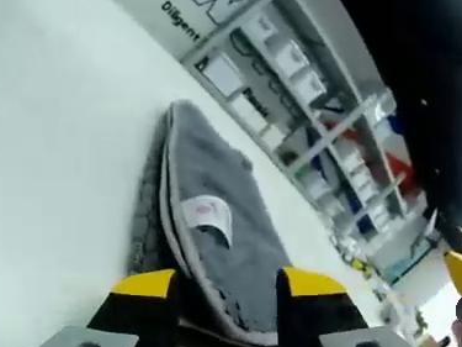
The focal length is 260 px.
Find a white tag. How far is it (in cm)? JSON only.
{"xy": [203, 211], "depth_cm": 16.4}
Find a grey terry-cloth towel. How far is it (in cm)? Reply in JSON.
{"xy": [228, 261], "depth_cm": 15.7}
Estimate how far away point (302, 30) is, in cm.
245.6
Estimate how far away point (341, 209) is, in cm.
349.2
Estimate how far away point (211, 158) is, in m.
0.29
